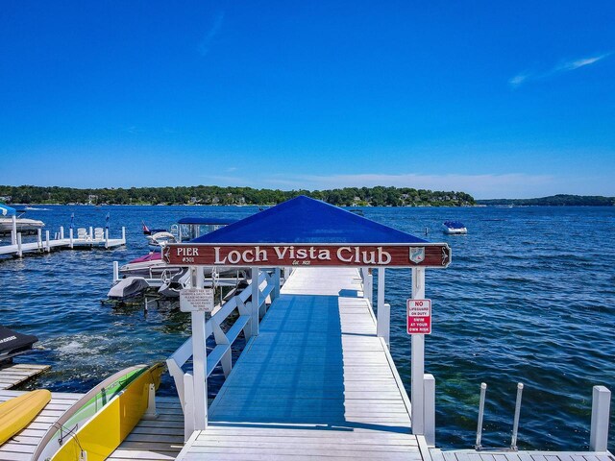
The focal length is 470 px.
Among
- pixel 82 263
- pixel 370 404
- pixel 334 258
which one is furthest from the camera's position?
pixel 82 263

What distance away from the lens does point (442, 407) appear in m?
10.3

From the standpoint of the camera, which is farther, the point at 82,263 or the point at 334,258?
the point at 82,263

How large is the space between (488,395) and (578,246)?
4542cm

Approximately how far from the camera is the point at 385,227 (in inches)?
258

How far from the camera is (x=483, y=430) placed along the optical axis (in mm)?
9461

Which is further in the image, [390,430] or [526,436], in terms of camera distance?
[526,436]

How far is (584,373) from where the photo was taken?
41.1 feet

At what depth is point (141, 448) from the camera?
6770 millimetres

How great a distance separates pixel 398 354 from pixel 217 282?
9.51 metres

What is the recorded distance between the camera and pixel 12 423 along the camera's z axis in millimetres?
7344

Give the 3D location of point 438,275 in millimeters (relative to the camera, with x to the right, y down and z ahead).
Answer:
(8388, 2858, 30297)

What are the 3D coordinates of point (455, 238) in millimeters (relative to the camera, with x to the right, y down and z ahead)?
(19304, 1069, 62000)

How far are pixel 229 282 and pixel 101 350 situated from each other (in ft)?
24.0

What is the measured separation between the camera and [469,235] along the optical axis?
219 feet

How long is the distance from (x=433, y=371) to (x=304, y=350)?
14.5ft

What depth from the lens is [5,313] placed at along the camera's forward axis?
1892cm

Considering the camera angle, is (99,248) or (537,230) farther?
(537,230)

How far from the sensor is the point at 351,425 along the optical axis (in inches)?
267

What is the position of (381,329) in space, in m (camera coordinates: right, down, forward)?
(1.69, 2.29, 10.91)

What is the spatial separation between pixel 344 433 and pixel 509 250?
43695mm

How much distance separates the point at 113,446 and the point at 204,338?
193 centimetres

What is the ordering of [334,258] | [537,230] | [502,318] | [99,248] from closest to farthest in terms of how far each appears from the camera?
1. [334,258]
2. [502,318]
3. [99,248]
4. [537,230]
